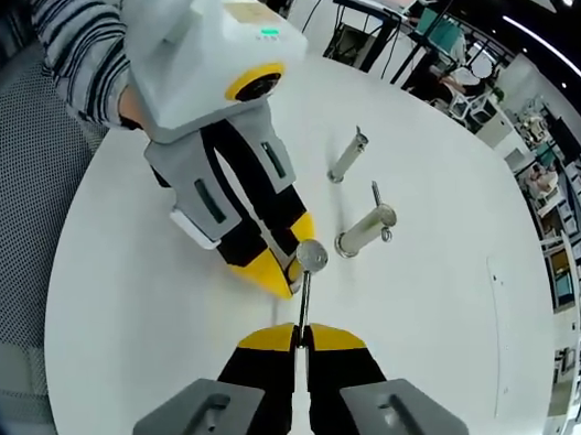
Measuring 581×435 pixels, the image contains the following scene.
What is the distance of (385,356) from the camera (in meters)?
0.17

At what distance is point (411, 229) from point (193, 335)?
0.832 ft

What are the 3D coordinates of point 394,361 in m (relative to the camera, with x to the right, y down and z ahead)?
(0.098, 0.136, 0.173)

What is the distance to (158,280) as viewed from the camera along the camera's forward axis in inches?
6.01

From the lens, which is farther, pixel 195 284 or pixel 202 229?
pixel 195 284

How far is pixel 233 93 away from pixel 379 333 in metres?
0.21

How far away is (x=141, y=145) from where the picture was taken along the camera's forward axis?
7.85 inches

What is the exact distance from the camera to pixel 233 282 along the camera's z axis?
171 millimetres

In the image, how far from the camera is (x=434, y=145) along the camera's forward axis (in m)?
0.38

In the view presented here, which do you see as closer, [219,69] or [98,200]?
[219,69]

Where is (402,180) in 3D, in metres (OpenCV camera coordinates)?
(0.154, -0.052, 0.292)

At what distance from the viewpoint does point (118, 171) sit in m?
0.18

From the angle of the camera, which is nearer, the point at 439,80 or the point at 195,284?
the point at 195,284

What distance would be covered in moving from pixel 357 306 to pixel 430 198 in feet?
0.68

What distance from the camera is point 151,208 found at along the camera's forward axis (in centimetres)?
17.6

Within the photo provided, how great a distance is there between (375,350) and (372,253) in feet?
0.31

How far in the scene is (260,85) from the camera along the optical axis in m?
0.08

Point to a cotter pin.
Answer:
(302,303)
